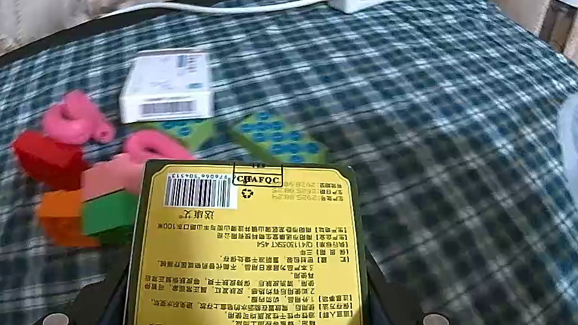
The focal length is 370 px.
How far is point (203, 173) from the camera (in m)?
0.106
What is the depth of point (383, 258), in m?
0.187
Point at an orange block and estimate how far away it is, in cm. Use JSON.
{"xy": [61, 209], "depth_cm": 18.9}
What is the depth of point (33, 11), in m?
0.397
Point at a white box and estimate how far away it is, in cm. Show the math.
Pixel: (168, 85)
Endpoints: (123, 88), (211, 82)
Span in the image = sqrt((211 - 123)^2 + (88 - 82)^2) = 88 px
Actual span: about 6.4 cm
Depth = focal length * actual span / span in the image = 370 * 6.4 / 88 = 26.9 cm
